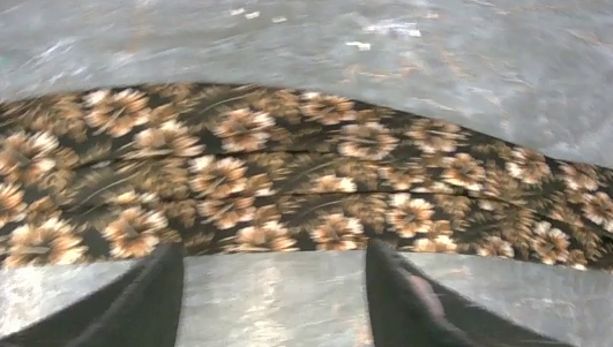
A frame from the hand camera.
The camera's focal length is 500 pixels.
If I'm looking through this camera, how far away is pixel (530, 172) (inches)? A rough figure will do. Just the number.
11

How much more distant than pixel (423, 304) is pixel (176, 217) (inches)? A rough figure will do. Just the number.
5

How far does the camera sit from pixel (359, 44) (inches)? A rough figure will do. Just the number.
10

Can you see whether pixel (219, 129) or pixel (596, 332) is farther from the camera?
pixel (596, 332)

